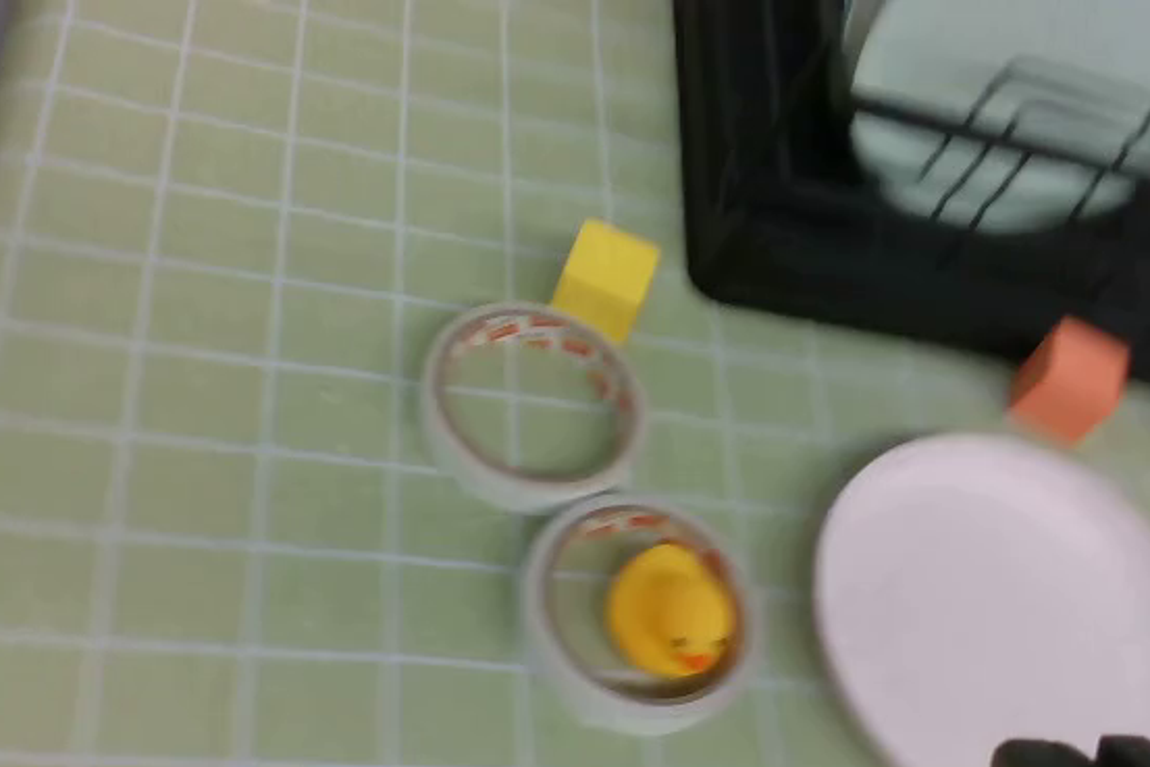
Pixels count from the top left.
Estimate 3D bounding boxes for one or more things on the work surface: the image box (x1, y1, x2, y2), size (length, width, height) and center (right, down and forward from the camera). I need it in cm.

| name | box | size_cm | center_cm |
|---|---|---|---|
| roll of tape | [520, 493, 761, 736] | [9.5, 8.8, 1.7] | [2.1, 8.8, 47.0] |
| yellow cube | [551, 218, 659, 345] | [3.6, 3.5, 3.9] | [1.0, -3.8, 54.5] |
| roll of tape | [420, 303, 645, 511] | [9.5, 9.1, 1.8] | [-1.7, 1.0, 51.4] |

